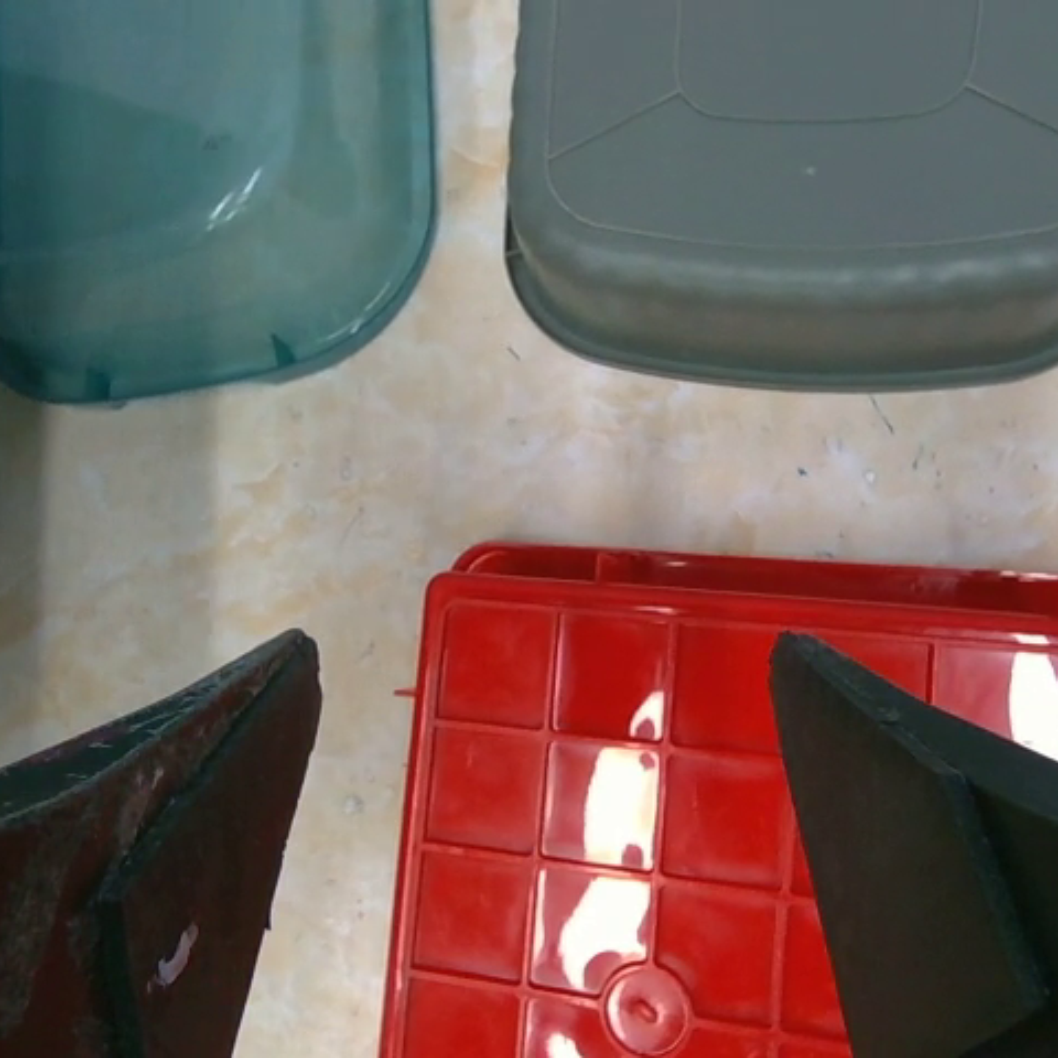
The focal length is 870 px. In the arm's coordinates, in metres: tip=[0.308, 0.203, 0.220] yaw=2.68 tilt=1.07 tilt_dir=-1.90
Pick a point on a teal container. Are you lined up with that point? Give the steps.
Teal container: pixel (166, 197)
Spot straight below the gripper: (646, 671)
Error right in the picture: about -0.179 m
Error up in the picture: about 0.177 m
Picture right, in the arm's axes = (cos(yaw), sin(yaw)) = (cos(2.68), sin(2.68)) = (-0.895, 0.445)
Picture up, in the arm's axes = (-sin(yaw), cos(yaw)) = (-0.445, -0.895)
Move = error right * picture right + error up * picture up = -0.179 * (-0.895, 0.445) + 0.177 * (-0.445, -0.895) = (0.081, -0.238) m
New position = tip + move = (0.308, 0.203) + (0.081, -0.238) = (0.389, -0.035) m
Length of the move = sqrt(0.081^2 + (-0.238)^2) = 0.251 m
Lined up (within 0.02 m)? 0.251 >= 0.02, so no
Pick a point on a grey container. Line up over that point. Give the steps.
Grey container: pixel (770, 192)
Spot straight below the gripper: (646, 671)
Error right in the picture: about 0.043 m
Error up in the picture: about 0.163 m
Picture right, in the arm's axes = (cos(yaw), sin(yaw)) = (cos(2.68), sin(2.68)) = (-0.895, 0.445)
Picture up, in the arm's axes = (-sin(yaw), cos(yaw)) = (-0.445, -0.895)
Move = error right * picture right + error up * picture up = 0.043 * (-0.895, 0.445) + 0.163 * (-0.445, -0.895) = (-0.111, -0.127) m
New position = tip + move = (0.308, 0.203) + (-0.111, -0.127) = (0.197, 0.076) m
Length of the move = sqrt((-0.111)^2 + (-0.127)^2) = 0.169 m
Already lined up (within 0.02 m)? 0.169 >= 0.02, so no
